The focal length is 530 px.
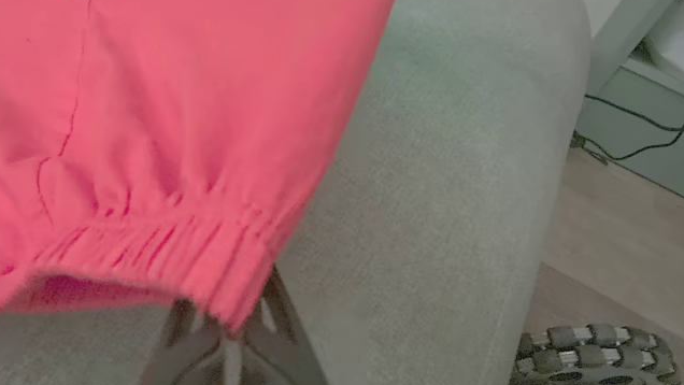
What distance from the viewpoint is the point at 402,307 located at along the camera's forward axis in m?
0.251

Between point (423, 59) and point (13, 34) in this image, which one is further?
point (423, 59)

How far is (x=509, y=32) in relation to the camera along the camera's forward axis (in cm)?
43.7

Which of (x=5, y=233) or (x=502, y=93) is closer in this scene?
(x=5, y=233)

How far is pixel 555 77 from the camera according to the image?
41.6 cm

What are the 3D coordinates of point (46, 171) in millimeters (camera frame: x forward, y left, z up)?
(173, 106, 8)

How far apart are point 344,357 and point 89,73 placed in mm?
169

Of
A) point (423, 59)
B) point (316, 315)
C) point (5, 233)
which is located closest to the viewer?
point (5, 233)

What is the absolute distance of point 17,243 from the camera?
0.157 m

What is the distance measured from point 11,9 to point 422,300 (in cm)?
26.5

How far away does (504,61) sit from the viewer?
1.343 feet

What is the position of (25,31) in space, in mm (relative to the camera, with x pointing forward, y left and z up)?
(250, 163, 85)

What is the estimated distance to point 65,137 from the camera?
7.87 inches

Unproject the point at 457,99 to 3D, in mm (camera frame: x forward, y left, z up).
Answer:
(362, -71, 59)

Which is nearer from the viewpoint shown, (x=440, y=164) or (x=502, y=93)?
(x=440, y=164)

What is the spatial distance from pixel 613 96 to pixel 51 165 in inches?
42.49

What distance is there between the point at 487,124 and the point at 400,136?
0.067m

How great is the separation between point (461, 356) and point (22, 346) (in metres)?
0.186

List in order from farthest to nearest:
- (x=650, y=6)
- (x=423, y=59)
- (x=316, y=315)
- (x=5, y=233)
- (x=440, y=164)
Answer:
(x=650, y=6) > (x=423, y=59) > (x=440, y=164) > (x=316, y=315) > (x=5, y=233)

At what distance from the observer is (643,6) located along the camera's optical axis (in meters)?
1.059

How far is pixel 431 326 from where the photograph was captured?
250mm

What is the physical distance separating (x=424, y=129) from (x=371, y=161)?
5.2cm

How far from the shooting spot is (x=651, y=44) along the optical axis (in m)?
1.091
